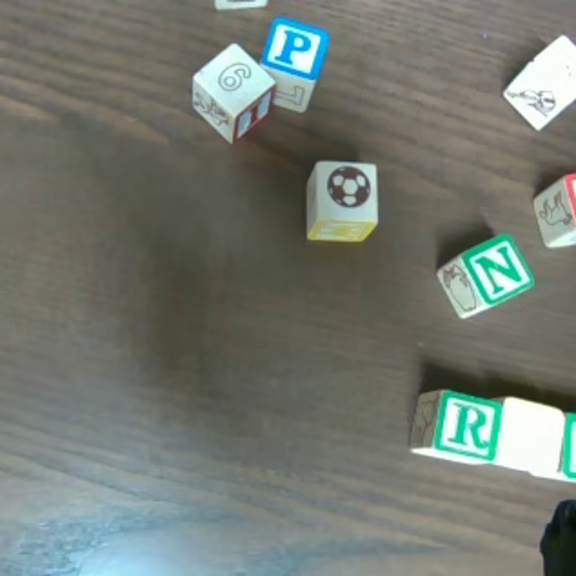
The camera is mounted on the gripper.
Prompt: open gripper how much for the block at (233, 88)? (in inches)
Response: I'd put it at 1.5 inches.

